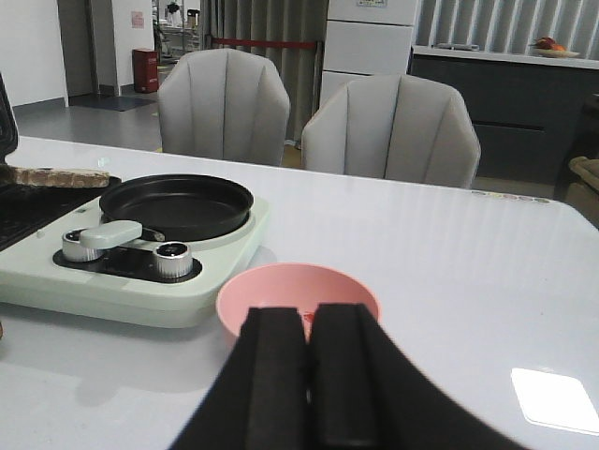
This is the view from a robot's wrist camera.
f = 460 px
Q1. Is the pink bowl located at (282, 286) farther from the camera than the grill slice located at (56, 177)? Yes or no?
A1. no

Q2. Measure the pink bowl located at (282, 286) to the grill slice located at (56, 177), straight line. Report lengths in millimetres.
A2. approximately 320 mm

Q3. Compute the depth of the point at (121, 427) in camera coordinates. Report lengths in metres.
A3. approximately 0.319 m

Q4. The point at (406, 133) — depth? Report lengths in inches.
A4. approximately 51.0 in

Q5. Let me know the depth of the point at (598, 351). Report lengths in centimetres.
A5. approximately 43.7 cm

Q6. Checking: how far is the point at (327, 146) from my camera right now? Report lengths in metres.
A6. approximately 1.289 m

